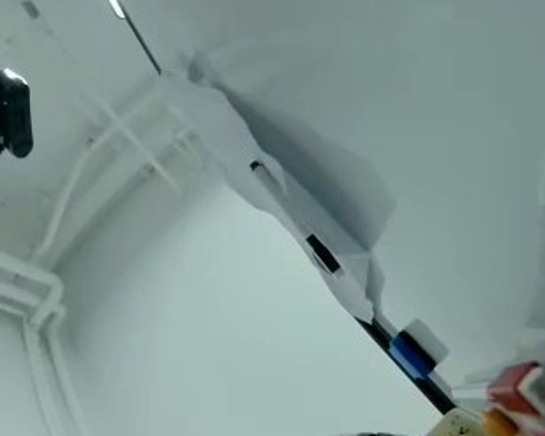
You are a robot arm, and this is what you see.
In this photo, of the point at x=238, y=85 and the point at x=344, y=283, the one closer to the camera is the point at x=238, y=85.
A string stretched from the point at x=156, y=129 to the point at x=344, y=283 would measure 236.0 cm.
In this image, the depth of the point at x=233, y=299 is roughly 163.1 cm.
A straight line from the point at x=263, y=315 to the point at x=526, y=309 would be 155.4 cm long.
From where the picture was taken, the point at x=156, y=129 is about 224.4 cm away.
In camera coordinates, the point at x=263, y=315 has a depth of 150.0 cm.
The distance from the camera to the point at x=427, y=417 is 87.8 cm.
